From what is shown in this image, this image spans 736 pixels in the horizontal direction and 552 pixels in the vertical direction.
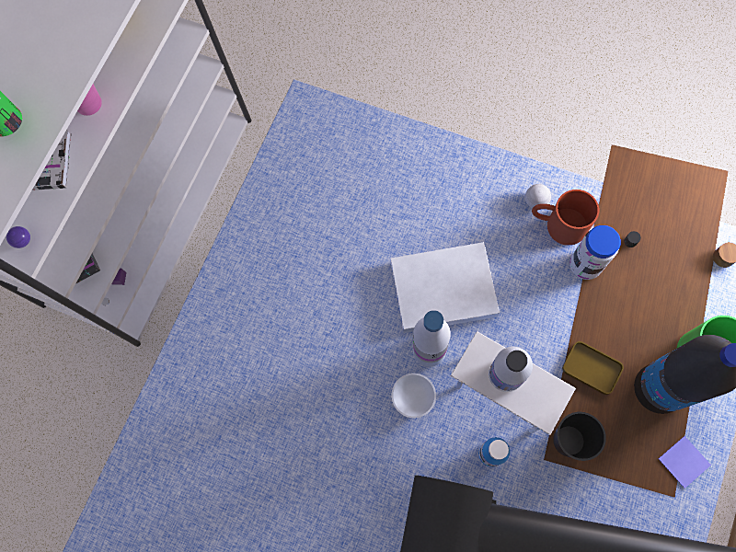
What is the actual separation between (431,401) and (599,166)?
3.562 ft

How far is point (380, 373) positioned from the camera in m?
1.306

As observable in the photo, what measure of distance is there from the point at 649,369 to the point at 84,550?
100.2 cm

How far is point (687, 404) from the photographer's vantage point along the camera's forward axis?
1.136 m

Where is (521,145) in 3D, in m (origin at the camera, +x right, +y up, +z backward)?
(0.438, 0.372, -2.083)

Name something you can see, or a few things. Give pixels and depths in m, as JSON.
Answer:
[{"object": "ball", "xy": [537, 195], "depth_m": 1.342}, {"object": "box", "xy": [445, 285], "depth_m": 1.317}, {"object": "bottle", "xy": [510, 369], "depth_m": 1.070}, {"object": "bowl", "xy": [413, 395], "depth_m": 1.288}]

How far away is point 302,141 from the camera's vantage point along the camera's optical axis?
4.764 feet

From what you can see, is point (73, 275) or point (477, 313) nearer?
point (477, 313)

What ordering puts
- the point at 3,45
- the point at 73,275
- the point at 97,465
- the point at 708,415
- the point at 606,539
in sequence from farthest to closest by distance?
the point at 97,465, the point at 73,275, the point at 3,45, the point at 708,415, the point at 606,539

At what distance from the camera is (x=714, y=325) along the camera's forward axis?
1.246m

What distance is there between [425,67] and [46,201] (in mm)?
1185

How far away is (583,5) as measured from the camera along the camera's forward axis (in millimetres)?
2210

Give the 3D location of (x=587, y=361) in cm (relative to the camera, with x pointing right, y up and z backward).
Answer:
(38.8, -15.1, -128.9)

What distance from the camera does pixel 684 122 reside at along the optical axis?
6.815 ft

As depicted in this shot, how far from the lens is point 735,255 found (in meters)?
1.305

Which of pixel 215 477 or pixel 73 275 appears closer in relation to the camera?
pixel 215 477

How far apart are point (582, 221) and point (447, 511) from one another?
0.769m

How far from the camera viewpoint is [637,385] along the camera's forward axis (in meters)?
1.258
